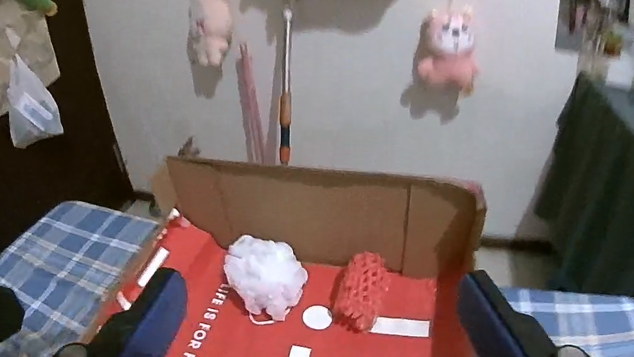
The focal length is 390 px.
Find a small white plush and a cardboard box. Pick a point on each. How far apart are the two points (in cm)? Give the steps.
Small white plush: pixel (265, 272), depth ≈ 38.0 cm
Cardboard box: pixel (425, 226), depth ≈ 39.9 cm
Offset across the image ≈ 17.3 cm
Depth offset = 39.9 - 38.0 = 1.9 cm
Total distance = √(offset across the image² + depth offset²) = √(17.3² + 1.9²) = 17.4 cm
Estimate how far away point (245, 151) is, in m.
1.514
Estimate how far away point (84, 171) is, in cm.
148.8
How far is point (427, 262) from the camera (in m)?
0.423
